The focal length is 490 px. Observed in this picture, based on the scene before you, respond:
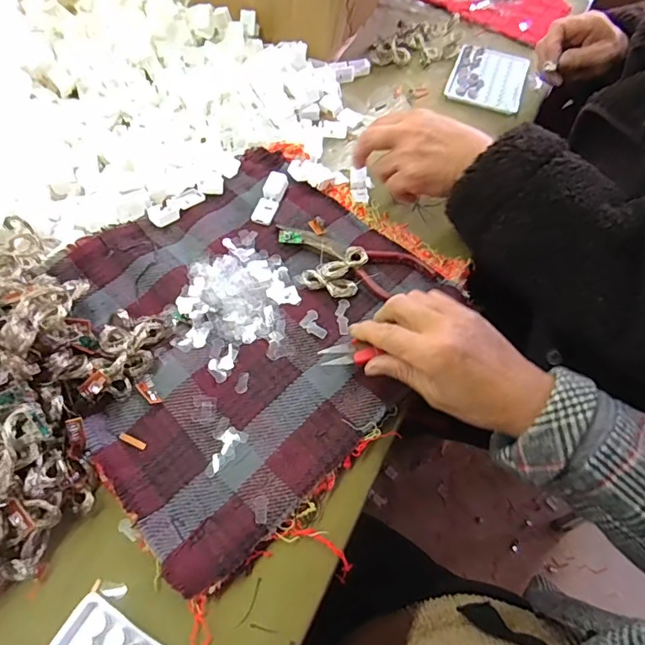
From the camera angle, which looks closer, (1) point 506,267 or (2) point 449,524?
(1) point 506,267

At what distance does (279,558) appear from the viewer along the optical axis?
33.5cm

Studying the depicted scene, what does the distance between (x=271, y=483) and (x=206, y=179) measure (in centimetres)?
30.3

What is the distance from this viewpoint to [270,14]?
595 mm

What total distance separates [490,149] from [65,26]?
50.3 cm

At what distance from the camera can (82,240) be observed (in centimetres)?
42.6

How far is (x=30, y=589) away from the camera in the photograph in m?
0.318

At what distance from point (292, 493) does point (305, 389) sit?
3.14 inches

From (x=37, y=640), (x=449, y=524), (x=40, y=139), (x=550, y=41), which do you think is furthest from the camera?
(x=449, y=524)

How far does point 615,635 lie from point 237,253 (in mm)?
373

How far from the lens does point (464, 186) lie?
16.69 inches

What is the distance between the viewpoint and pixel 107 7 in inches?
22.62

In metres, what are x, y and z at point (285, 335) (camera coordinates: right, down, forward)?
(-0.031, 0.011, 0.406)

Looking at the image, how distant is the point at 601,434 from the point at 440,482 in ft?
2.791

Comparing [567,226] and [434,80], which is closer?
[567,226]

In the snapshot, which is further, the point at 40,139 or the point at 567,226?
the point at 40,139

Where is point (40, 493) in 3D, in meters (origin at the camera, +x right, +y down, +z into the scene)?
(-0.186, 0.113, 0.320)

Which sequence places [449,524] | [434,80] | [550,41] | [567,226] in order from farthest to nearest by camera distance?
[449,524] > [434,80] > [550,41] > [567,226]

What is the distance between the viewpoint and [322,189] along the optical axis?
0.496m

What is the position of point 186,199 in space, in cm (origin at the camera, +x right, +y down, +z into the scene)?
(-13.2, -11.9, 47.1)

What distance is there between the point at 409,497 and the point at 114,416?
2.875 feet

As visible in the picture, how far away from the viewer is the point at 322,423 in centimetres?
37.1

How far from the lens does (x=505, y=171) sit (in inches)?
15.77
